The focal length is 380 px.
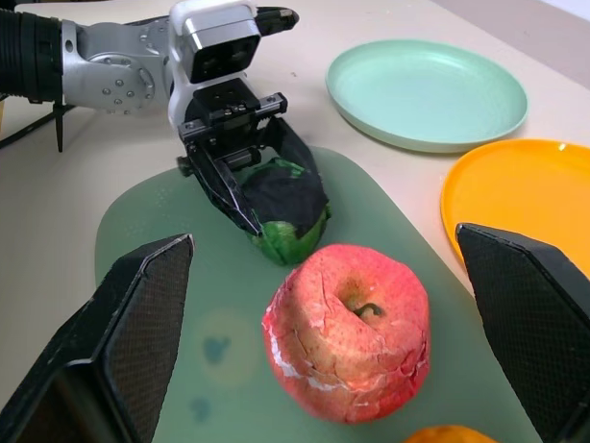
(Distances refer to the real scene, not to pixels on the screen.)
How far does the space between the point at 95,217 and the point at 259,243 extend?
13.5 centimetres

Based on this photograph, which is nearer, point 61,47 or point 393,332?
point 393,332

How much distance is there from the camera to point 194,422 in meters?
0.185

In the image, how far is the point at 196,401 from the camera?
19.1cm

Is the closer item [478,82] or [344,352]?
[344,352]

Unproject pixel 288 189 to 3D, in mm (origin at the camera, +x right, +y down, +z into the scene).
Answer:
(-4, -18, 221)

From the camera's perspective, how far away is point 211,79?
9.25 inches

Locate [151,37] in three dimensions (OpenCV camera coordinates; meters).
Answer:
(-0.103, -0.132, 0.268)

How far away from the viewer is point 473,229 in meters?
0.094

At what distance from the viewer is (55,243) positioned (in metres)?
0.255

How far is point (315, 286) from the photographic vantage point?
0.538ft

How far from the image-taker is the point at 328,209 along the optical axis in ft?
0.791

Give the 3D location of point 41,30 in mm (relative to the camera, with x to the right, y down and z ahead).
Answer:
(-169, -128, 248)

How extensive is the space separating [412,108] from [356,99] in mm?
57

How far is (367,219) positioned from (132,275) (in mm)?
226

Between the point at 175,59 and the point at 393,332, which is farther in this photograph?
the point at 175,59

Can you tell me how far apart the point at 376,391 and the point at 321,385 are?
0.072ft

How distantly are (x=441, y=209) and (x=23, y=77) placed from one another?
305 millimetres

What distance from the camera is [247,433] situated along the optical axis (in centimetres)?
18.2

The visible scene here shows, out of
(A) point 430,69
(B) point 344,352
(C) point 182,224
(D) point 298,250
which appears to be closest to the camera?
(B) point 344,352

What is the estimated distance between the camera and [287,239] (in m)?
0.215

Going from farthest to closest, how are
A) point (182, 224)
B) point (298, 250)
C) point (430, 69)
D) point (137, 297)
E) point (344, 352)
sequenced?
point (430, 69)
point (182, 224)
point (298, 250)
point (344, 352)
point (137, 297)
